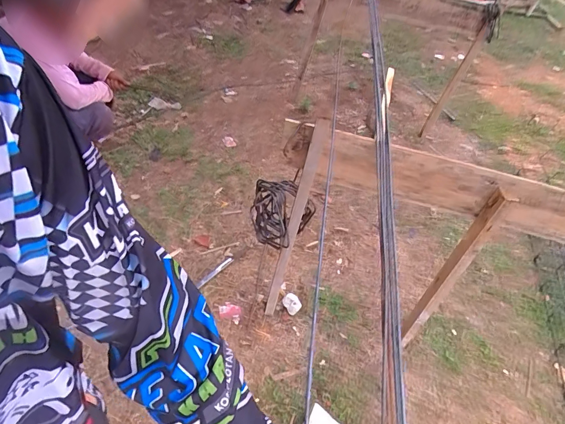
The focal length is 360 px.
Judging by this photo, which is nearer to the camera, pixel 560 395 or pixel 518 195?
pixel 518 195

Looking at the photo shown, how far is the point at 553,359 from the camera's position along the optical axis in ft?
4.891

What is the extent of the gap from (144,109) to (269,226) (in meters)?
1.395

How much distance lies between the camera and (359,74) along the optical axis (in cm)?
271.4

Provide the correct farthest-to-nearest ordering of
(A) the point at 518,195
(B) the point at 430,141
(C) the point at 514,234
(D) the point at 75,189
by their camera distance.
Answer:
(B) the point at 430,141
(C) the point at 514,234
(A) the point at 518,195
(D) the point at 75,189

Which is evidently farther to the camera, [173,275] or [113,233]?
[173,275]

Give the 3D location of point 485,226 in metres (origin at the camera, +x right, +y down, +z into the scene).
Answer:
(0.571, 0.041, 1.020)

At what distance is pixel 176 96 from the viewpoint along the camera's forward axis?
2288mm

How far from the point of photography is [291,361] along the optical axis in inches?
53.97

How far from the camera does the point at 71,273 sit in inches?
9.56

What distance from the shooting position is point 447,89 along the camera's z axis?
226.8cm

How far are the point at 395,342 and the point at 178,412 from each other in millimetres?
414

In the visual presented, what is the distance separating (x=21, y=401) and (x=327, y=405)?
3.923 feet

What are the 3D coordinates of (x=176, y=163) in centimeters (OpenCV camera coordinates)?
(-57.3, -26.2, 195.3)

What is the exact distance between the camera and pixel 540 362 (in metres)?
1.490

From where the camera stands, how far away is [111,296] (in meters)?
0.269

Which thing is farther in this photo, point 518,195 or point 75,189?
point 518,195

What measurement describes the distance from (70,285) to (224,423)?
18.2 centimetres

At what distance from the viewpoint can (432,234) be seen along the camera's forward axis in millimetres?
1916

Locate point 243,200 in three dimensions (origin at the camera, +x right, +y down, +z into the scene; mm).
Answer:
(-199, -60, 1848)

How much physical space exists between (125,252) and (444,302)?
1619 millimetres

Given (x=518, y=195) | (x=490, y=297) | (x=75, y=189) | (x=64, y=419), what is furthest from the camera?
(x=490, y=297)

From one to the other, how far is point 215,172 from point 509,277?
1.565 meters
